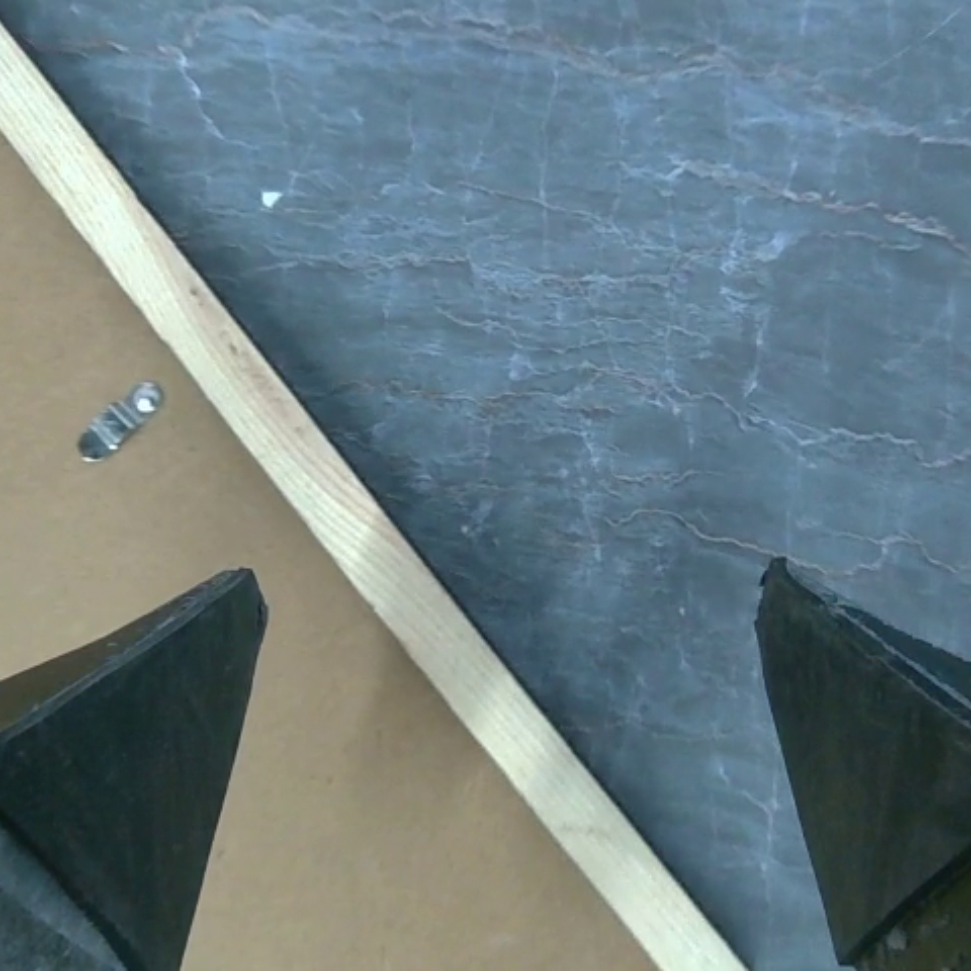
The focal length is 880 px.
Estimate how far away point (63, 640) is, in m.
0.209
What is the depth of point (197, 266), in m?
0.214
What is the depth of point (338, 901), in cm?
21.2
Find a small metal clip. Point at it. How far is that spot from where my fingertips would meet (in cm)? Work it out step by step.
Where the fingertips would meet: at (506, 587), depth ~ 15.0 cm
Small metal clip: at (130, 413), depth ~ 20.8 cm
Ahead = object depth - fingertip depth = 20.8 - 15.0 = 5.8 cm
Right of the fingertips ~ -9.0 cm
Down from the fingertips ~ -3.5 cm
Distance = sqrt(ahead**2 + right**2 + down**2) = sqrt(5.8**2 + (-9.0)**2 + (-3.5)**2) = 11.3 cm
